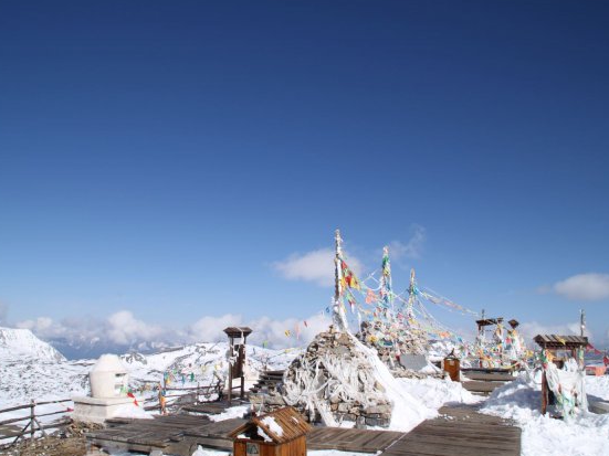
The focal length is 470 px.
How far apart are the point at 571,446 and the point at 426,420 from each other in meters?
5.40

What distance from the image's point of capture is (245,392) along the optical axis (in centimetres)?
2782

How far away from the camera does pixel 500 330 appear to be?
115 feet

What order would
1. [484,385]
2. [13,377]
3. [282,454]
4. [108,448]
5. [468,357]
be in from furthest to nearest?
[13,377], [468,357], [484,385], [108,448], [282,454]

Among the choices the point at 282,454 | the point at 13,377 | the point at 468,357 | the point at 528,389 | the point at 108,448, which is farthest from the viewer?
the point at 13,377

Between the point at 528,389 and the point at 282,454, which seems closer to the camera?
the point at 282,454

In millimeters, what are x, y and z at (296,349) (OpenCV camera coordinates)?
(-391, 6424, 24900)

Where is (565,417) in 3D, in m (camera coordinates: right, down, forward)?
(8.91, 6.52, 15.89)

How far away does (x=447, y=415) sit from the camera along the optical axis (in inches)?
718

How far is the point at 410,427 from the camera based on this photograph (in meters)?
16.6

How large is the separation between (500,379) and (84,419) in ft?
78.8

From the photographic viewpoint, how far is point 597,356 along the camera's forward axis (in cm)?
2384

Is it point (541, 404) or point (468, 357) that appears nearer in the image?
point (541, 404)

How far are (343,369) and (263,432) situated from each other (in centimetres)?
987

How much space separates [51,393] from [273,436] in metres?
59.1

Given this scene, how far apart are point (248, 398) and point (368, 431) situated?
34.3ft

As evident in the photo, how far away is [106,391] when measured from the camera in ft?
69.5

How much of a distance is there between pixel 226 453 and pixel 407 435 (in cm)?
563

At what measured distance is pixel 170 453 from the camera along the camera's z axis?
1465cm

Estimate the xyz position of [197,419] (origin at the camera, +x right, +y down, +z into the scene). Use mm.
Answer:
(-4277, 7688, 19117)

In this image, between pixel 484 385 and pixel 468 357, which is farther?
pixel 468 357

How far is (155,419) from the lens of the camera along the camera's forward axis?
1914 centimetres

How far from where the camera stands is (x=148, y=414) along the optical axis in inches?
844
